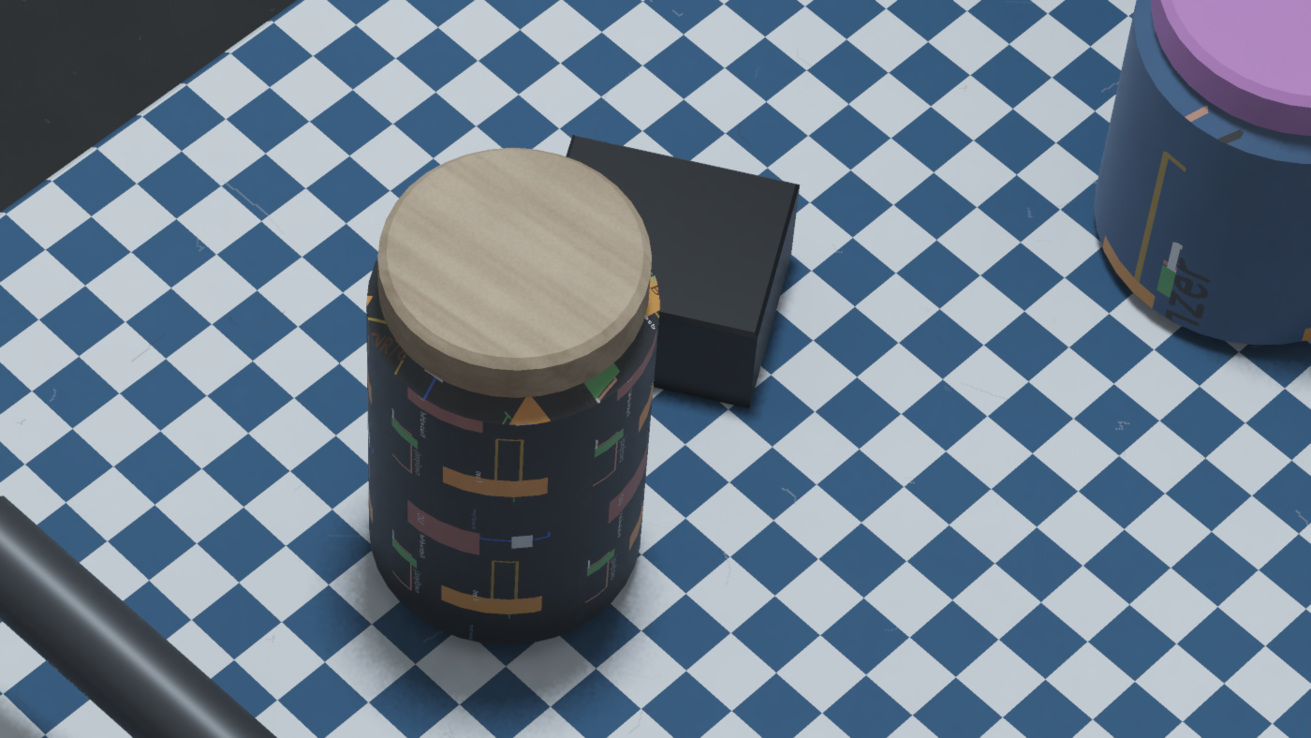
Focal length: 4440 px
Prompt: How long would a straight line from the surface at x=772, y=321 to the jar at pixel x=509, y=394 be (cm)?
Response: 16.0 centimetres

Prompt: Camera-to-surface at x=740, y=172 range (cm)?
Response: 114.0 centimetres

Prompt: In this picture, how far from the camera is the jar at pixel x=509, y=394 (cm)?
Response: 100.4 centimetres

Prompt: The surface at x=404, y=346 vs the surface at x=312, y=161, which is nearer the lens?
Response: The surface at x=404, y=346

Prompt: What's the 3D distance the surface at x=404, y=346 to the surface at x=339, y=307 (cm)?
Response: 14.4 centimetres

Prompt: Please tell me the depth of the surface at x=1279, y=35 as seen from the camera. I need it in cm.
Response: 108.4 centimetres

